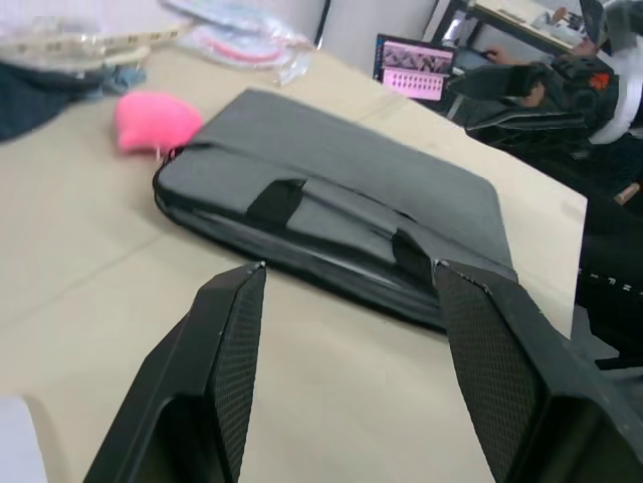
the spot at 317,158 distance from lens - 44.9cm.
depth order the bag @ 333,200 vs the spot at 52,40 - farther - The spot at 52,40.
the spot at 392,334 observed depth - 36.1cm.
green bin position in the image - No green bin in this image.
